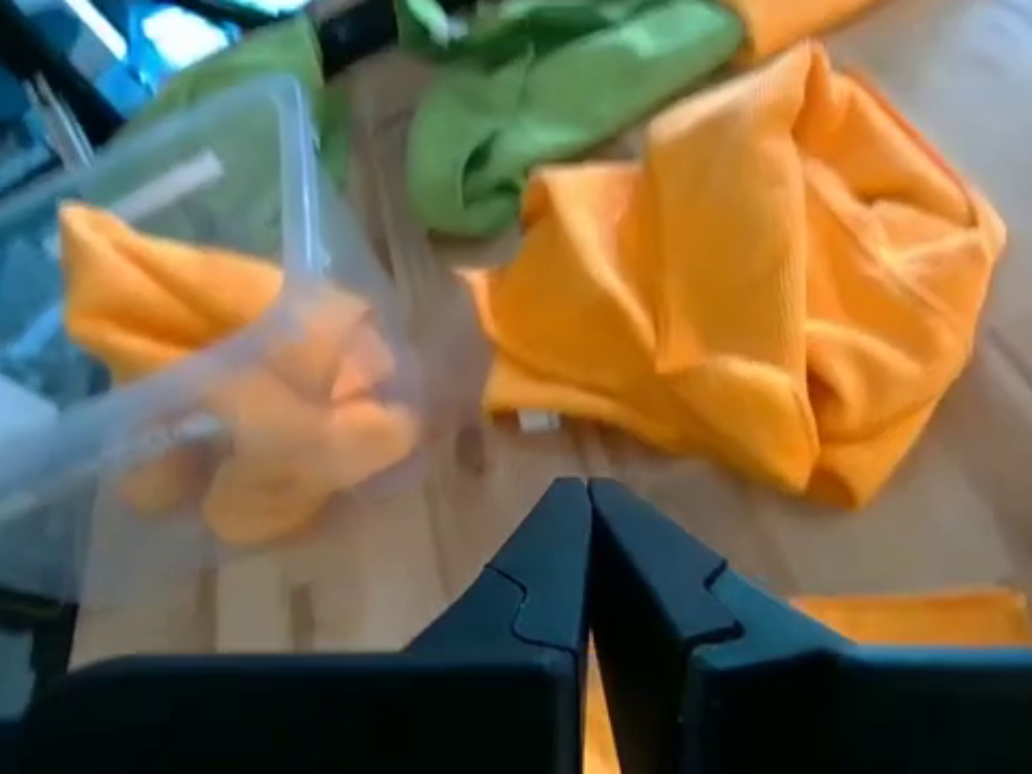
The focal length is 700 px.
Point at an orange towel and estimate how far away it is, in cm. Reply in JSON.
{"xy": [732, 308], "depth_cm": 31.6}
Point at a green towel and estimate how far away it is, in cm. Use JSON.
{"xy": [564, 67], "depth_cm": 47.0}
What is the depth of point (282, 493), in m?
0.343
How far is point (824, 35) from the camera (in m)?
0.445
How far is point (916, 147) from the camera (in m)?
0.343
